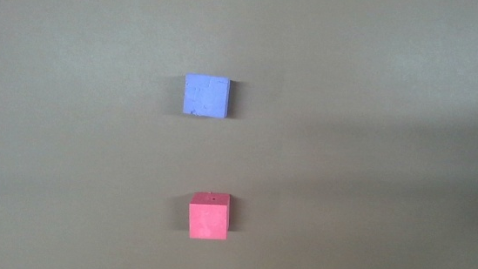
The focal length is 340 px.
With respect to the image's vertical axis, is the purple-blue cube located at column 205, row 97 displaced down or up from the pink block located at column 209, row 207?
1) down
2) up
2
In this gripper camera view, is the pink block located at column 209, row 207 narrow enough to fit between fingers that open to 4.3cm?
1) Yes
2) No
2
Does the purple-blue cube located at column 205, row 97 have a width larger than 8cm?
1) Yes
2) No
2
